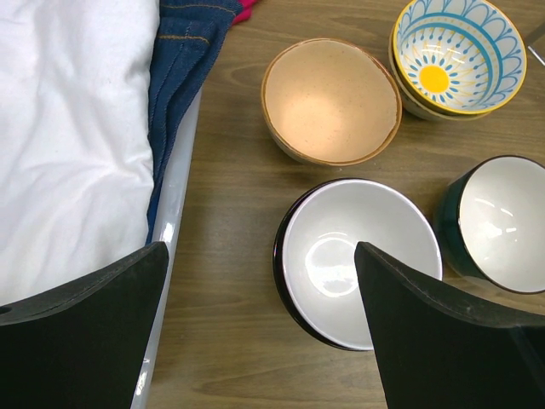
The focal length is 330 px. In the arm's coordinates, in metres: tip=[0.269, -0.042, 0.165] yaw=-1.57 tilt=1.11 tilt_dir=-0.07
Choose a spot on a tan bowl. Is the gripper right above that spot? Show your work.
Tan bowl: at (332, 100)
Where the gripper would land: (244, 268)
Offset right in the picture ≈ 0.079 m
Offset up in the picture ≈ 0.156 m
Picture right, in the arm's axes = (cos(yaw), sin(yaw)) = (cos(-1.57), sin(-1.57)) = (0.001, -1.000)
Picture up, in the arm's axes = (-sin(yaw), cos(yaw)) = (1.000, 0.001)
Move = offset right × picture right + offset up × picture up = 0.079 × (0.001, -1.000) + 0.156 × (1.000, 0.001) = (0.156, -0.079) m
Target = tip + move = (0.269, -0.042) + (0.156, -0.079) = (0.425, -0.121) m
Length of the move = √(0.156² + (-0.079)²) = 0.175 m
Lined up (within 0.02 m)? 0.175 ≥ 0.02, so no
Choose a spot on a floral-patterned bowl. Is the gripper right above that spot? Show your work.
Floral-patterned bowl: at (461, 54)
Where the gripper would land: (244, 268)
Offset right in the picture ≈ 0.210 m
Offset up in the picture ≈ 0.208 m
Picture right, in the arm's axes = (cos(yaw), sin(yaw)) = (cos(-1.57), sin(-1.57)) = (0.001, -1.000)
Picture up, in the arm's axes = (-sin(yaw), cos(yaw)) = (1.000, 0.001)
Move = offset right × picture right + offset up × picture up = 0.210 × (0.001, -1.000) + 0.208 × (1.000, 0.001) = (0.208, -0.210) m
Target = tip + move = (0.269, -0.042) + (0.208, -0.210) = (0.477, -0.252) m
Length of the move = √(0.208² + (-0.210)²) = 0.296 m
Lined up (within 0.02 m)? 0.296 ≥ 0.02, so no
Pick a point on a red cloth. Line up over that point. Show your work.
Red cloth: at (249, 13)
Where the gripper would land: (244, 268)
Offset right in the picture ≈ -0.001 m
Offset up in the picture ≈ 0.253 m
Picture right, in the arm's axes = (cos(yaw), sin(yaw)) = (cos(-1.57), sin(-1.57)) = (0.001, -1.000)
Picture up, in the arm's axes = (-sin(yaw), cos(yaw)) = (1.000, 0.001)
Move = offset right × picture right + offset up × picture up = -0.001 × (0.001, -1.000) + 0.253 × (1.000, 0.001) = (0.253, 0.001) m
Target = tip + move = (0.269, -0.042) + (0.253, 0.001) = (0.522, -0.041) m
Length of the move = √(0.253² + 0.001²) = 0.253 m
Lined up before the move (within 0.02 m)? 0.253 ≥ 0.02, so no
